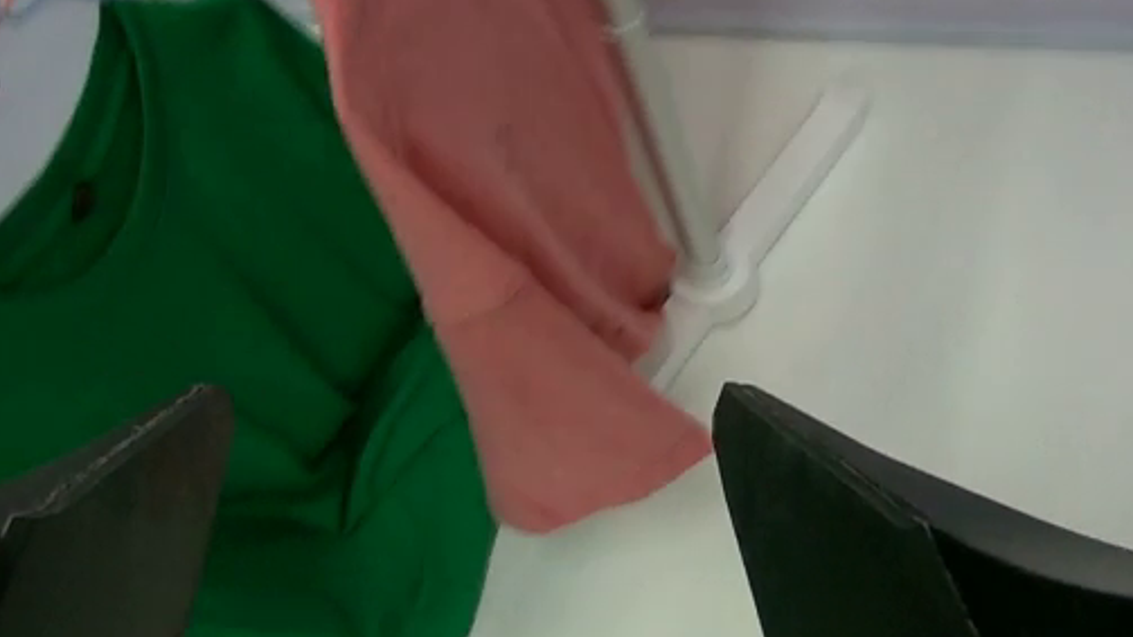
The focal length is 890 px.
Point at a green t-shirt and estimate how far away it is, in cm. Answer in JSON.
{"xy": [201, 239], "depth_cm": 50.1}
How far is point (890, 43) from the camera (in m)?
0.67
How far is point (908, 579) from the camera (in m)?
0.08
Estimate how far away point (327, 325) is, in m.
0.58
